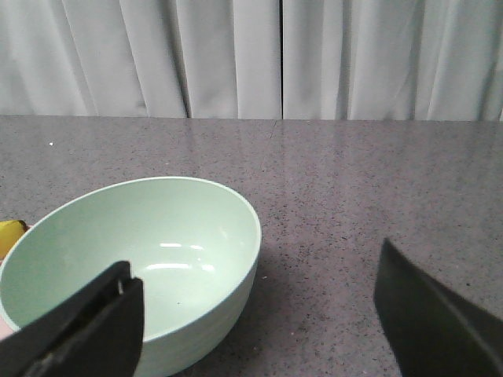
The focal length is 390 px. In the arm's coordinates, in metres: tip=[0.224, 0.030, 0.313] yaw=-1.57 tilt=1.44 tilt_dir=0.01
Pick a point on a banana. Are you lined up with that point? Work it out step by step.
Banana: pixel (12, 229)
Where the gripper would land if lowered vertically: below the image
Gap right in the image ≈ -0.281 m
Gap up in the image ≈ 0.269 m
Image right, in the arm's axes = (cos(yaw), sin(yaw)) = (cos(-1.57), sin(-1.57)) = (0.001, -1.000)
Image up, in the arm's axes = (-sin(yaw), cos(yaw)) = (1.000, 0.001)
Move = gap right × image right + gap up × image up = -0.281 × (0.001, -1.000) + 0.269 × (1.000, 0.001) = (0.269, 0.281) m
Goal = tip + move = (0.224, 0.030) + (0.269, 0.281) = (0.493, 0.311) m
Distance to move = √(0.269² + 0.281²) = 0.389 m
Lined up (within 0.02 m)? 0.389 ≥ 0.02, so no
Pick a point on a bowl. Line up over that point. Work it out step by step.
Bowl: pixel (185, 232)
Where the gripper would land if lowered vertically: below the image
Gap right in the image ≈ -0.084 m
Gap up in the image ≈ 0.244 m
Image right, in the arm's axes = (cos(yaw), sin(yaw)) = (cos(-1.57), sin(-1.57)) = (0.001, -1.000)
Image up, in the arm's axes = (-sin(yaw), cos(yaw)) = (1.000, 0.001)
Move = gap right × image right + gap up × image up = -0.084 × (0.001, -1.000) + 0.244 × (1.000, 0.001) = (0.244, 0.084) m
Goal = tip + move = (0.224, 0.030) + (0.244, 0.084) = (0.468, 0.114) m
Distance to move = √(0.244² + 0.084²) = 0.258 m
Lined up before moving (within 0.02 m)? 0.258 ≥ 0.02, so no
